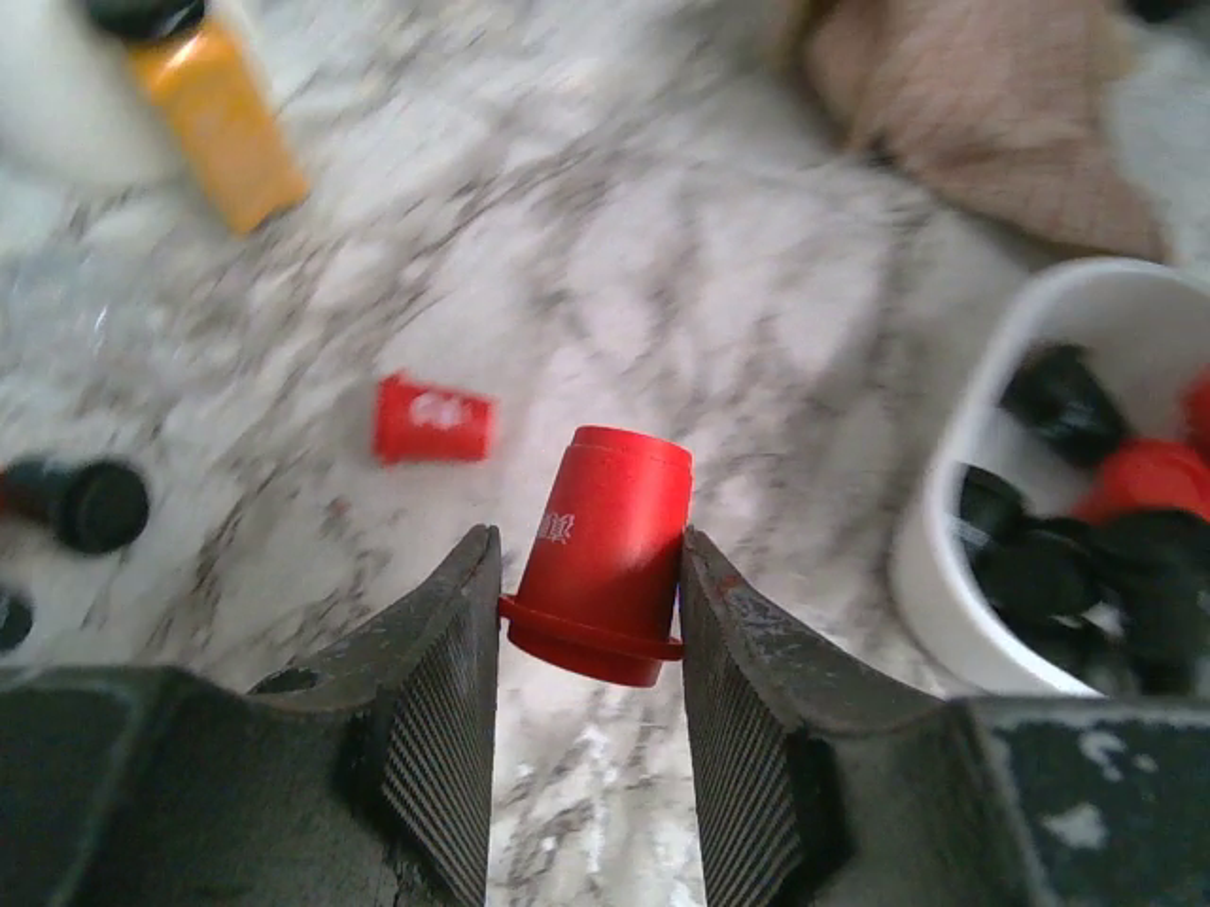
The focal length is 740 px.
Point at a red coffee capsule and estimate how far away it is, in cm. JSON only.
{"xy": [590, 613], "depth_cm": 12.9}
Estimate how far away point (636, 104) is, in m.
0.37
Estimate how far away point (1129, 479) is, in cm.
25.0
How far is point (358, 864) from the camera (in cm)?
6.3
